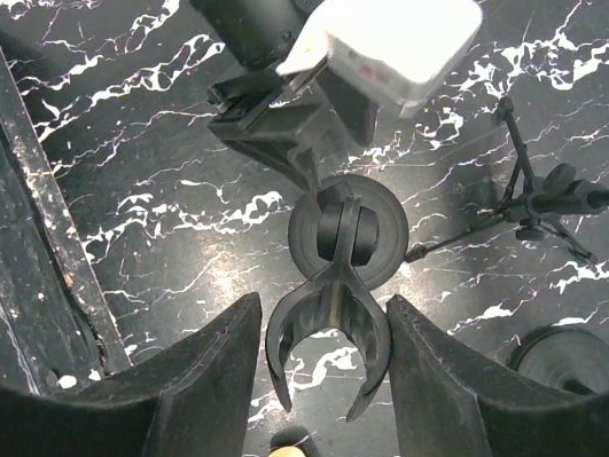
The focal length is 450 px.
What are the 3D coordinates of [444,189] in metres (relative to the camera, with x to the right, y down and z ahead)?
(0.136, -0.038, 0.433)

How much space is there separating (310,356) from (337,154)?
7.93 inches

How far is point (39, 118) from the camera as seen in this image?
456 mm

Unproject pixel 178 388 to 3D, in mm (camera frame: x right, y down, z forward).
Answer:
(-21, 26, 73)

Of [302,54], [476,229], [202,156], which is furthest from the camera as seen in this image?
[202,156]

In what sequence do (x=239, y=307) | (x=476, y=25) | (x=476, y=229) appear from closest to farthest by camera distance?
(x=239, y=307) → (x=476, y=25) → (x=476, y=229)

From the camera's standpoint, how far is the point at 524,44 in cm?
42.7

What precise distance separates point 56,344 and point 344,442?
30.8 centimetres

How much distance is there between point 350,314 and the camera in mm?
147

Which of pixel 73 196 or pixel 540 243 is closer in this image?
pixel 540 243

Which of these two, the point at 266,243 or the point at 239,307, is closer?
the point at 239,307

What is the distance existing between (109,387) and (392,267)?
37.1cm

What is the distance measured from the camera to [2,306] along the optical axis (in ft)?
1.51

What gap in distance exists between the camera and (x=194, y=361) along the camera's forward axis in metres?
0.09

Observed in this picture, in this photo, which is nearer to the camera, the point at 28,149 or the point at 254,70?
the point at 254,70

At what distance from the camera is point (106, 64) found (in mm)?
452

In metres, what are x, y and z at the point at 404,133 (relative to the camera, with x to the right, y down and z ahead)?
(0.097, -0.092, 0.435)

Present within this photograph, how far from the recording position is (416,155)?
17.11 inches

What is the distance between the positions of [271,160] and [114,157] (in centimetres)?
23.8

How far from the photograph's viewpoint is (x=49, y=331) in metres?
0.46

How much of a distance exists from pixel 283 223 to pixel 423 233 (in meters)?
0.14

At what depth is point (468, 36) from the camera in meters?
0.15
